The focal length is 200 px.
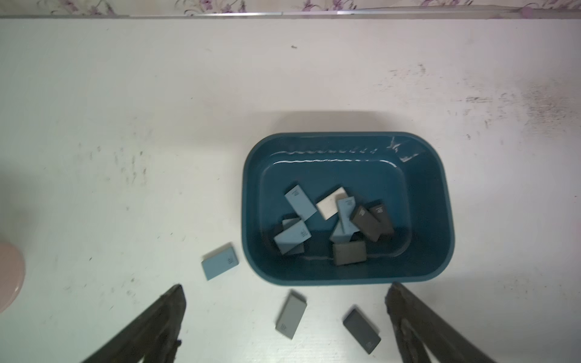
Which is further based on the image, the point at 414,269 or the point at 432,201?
the point at 432,201

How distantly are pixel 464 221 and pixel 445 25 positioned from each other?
32.7cm

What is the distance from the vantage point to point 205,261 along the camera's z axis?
0.904ft

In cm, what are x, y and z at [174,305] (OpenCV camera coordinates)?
(-4.8, 5.0, 8.6)

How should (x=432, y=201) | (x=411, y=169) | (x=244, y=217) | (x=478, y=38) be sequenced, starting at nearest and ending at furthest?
(x=244, y=217) → (x=432, y=201) → (x=411, y=169) → (x=478, y=38)

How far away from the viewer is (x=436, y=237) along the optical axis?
0.26 metres

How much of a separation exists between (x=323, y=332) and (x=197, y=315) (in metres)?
0.17

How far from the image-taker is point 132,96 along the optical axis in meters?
0.32

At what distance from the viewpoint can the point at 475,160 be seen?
1.051 ft

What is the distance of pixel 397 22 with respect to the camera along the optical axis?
36.9 cm

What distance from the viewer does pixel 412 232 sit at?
0.29 metres

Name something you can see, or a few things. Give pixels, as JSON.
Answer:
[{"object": "storage box", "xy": [346, 278]}]

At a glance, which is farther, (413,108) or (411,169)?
(413,108)

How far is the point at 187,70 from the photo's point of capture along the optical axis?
0.34 meters

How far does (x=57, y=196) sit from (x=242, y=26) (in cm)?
37.8

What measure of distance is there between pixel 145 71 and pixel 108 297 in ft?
1.05

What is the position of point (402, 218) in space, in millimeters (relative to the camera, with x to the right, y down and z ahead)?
(168, 55, 298)

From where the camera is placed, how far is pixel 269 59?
344 mm
